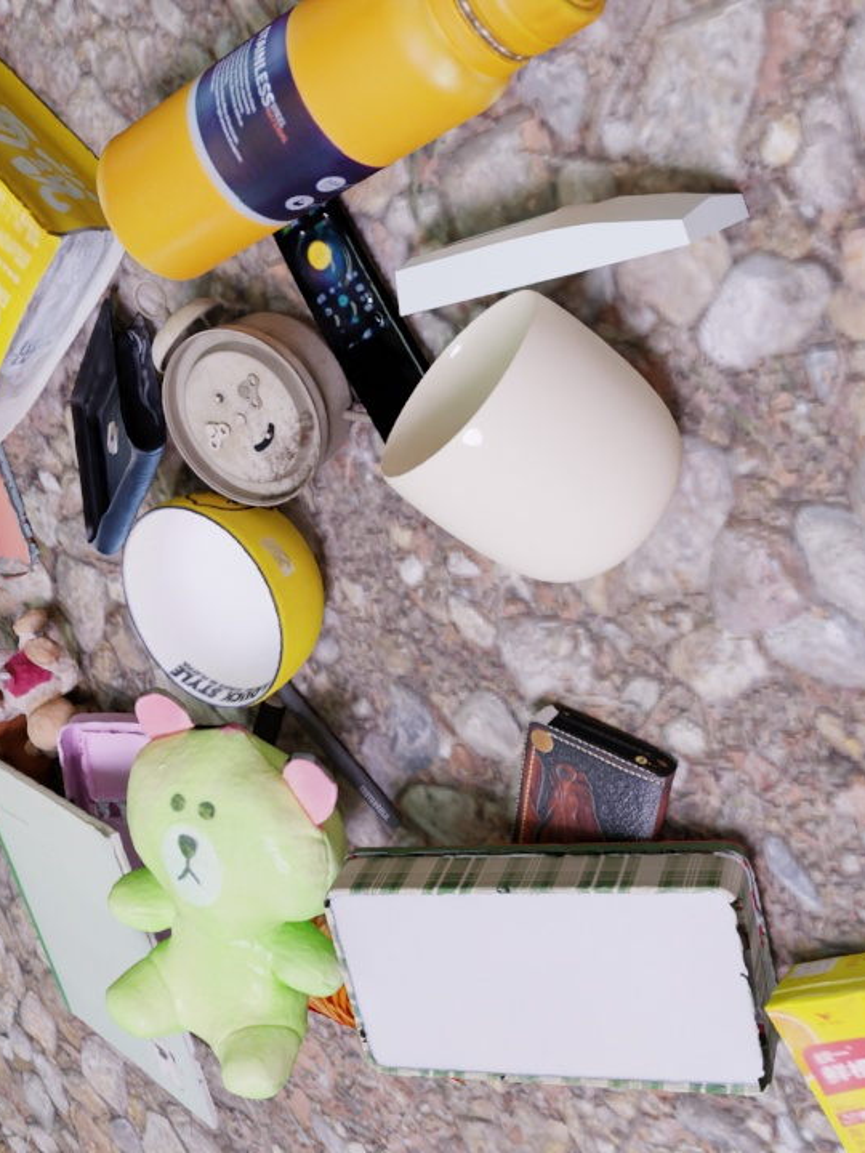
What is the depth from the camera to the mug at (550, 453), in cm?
61.4
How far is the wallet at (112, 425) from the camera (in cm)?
80.4
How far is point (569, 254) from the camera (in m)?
0.583
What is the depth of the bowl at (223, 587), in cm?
79.1
